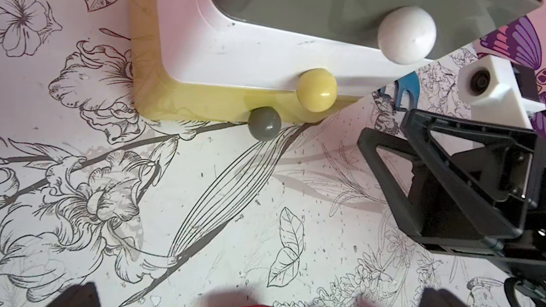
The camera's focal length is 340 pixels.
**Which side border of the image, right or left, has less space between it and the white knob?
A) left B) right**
B) right

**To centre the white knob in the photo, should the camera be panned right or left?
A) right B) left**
A) right

